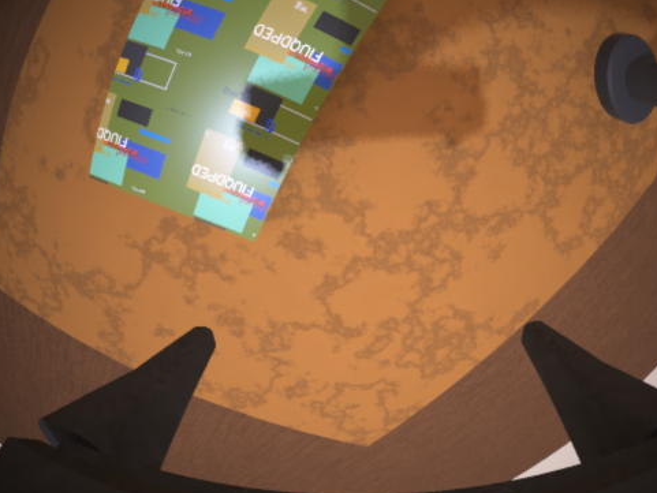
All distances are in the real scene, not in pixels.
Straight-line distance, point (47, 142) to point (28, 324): 1782 millimeters.
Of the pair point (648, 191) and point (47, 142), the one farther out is point (648, 191).
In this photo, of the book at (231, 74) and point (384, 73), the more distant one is point (384, 73).
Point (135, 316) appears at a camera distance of 286 millimeters.
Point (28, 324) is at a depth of 1224 millimeters.
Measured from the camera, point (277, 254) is 268 millimeters away.
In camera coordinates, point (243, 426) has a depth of 1702 millimeters.
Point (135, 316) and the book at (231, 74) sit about 240 millimeters from each other.
